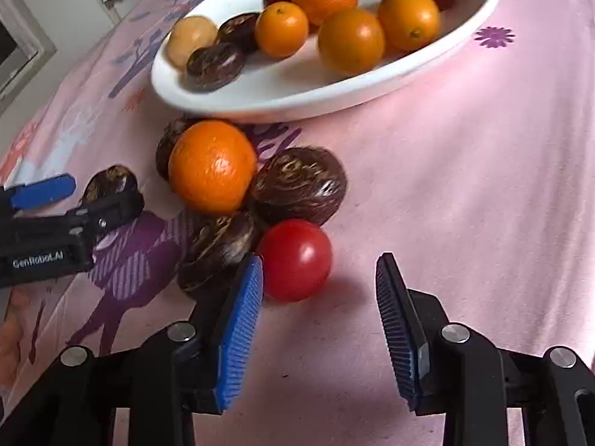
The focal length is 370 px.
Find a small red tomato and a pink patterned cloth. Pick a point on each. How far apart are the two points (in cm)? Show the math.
Small red tomato: at (295, 247), depth ≈ 12.8 cm
Pink patterned cloth: at (588, 182), depth ≈ 12.2 cm
Gap across the image ≈ 12.1 cm
Depth gap = 12.8 − 12.2 = 0.6 cm
Distance = √(gap across the image² + depth gap²) = √(12.1² + 0.6²) = 12.1 cm
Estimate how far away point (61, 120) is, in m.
0.349
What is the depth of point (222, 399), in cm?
6.3
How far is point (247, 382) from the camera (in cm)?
12.2
